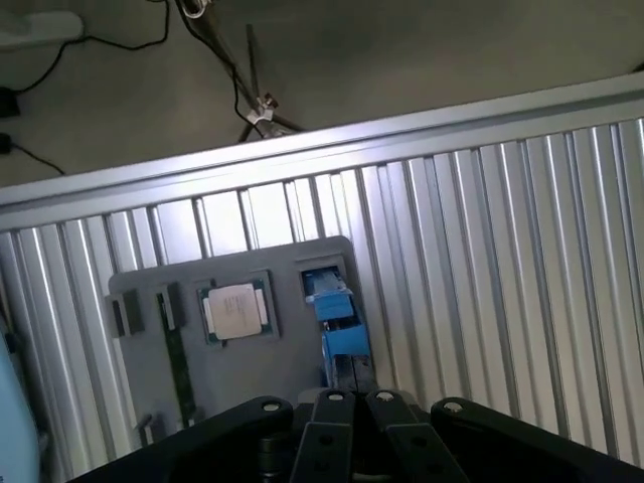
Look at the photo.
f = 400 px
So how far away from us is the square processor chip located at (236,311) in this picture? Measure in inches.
I'd estimate 12.6 inches.
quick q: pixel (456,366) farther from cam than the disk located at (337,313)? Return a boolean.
True
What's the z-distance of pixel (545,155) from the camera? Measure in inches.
Roughly 13.2 inches from the viewpoint.
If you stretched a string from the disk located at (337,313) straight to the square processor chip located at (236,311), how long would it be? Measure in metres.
My estimate is 0.166 metres.
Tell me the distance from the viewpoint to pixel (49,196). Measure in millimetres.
333 millimetres or so.
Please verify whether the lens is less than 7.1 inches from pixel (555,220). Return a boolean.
False
